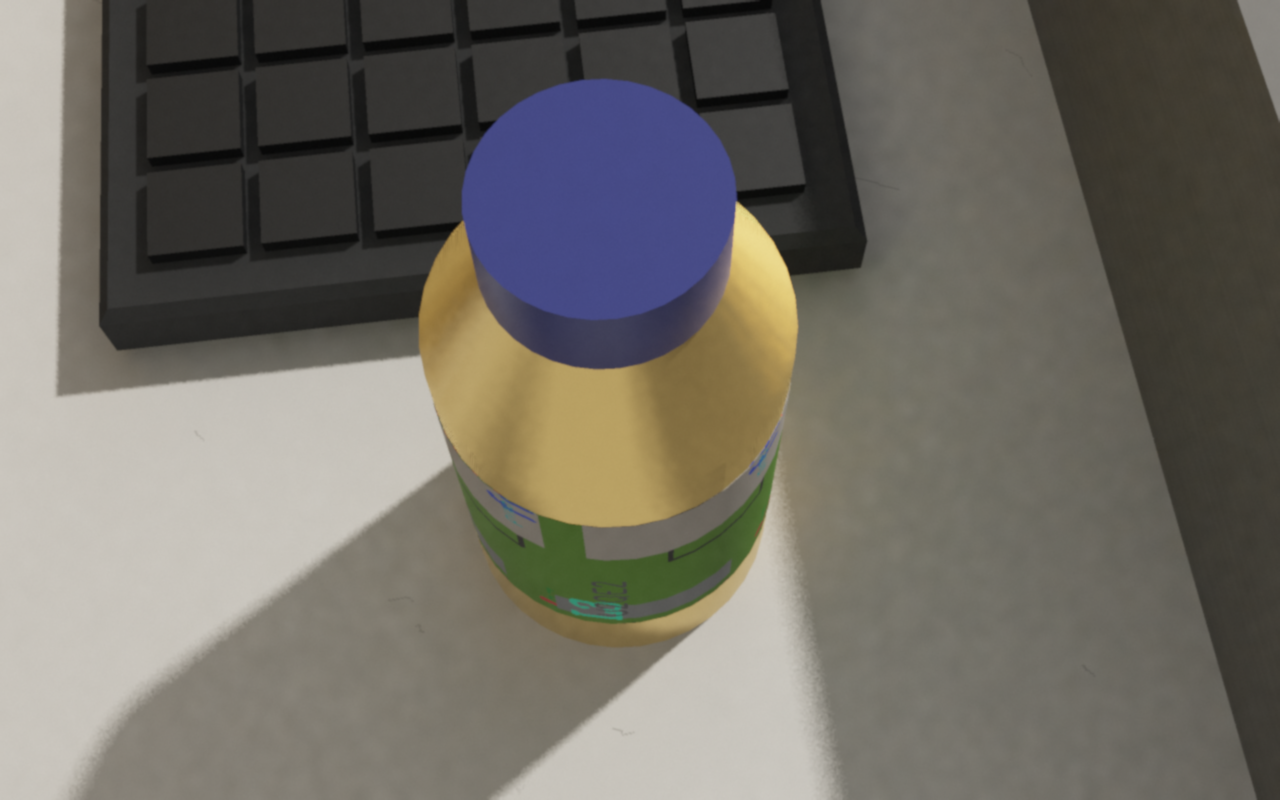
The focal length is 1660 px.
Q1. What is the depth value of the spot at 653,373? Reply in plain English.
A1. Depth: 189 mm.

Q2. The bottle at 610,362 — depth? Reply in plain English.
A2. It's roughly 185 mm from the lens.

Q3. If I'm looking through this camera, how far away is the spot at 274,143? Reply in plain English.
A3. I'd estimate 284 mm.

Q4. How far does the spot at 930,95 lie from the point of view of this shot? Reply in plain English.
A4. It's 306 mm away.

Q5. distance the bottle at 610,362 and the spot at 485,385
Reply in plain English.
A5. My estimate is 19 mm.

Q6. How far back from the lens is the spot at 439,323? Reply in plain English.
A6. About 203 mm from the camera.

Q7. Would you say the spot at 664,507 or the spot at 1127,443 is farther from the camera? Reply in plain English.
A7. The spot at 1127,443, I'd say.

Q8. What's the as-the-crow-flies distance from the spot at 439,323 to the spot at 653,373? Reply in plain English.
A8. Looks like 30 mm.

